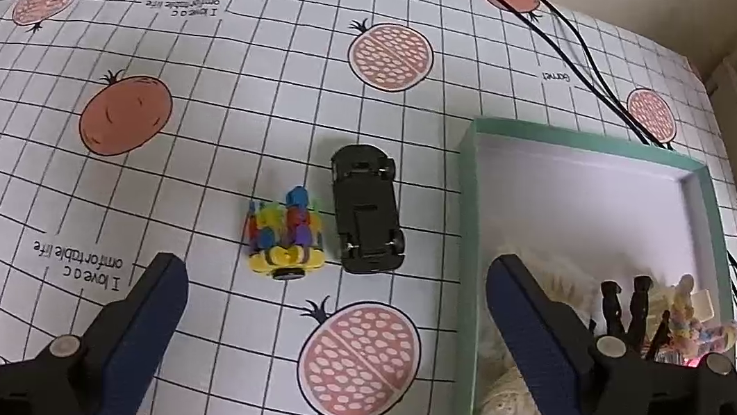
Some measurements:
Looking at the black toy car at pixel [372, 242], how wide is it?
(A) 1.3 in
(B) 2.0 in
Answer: A
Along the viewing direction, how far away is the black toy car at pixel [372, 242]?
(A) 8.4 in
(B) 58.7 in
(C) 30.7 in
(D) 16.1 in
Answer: A
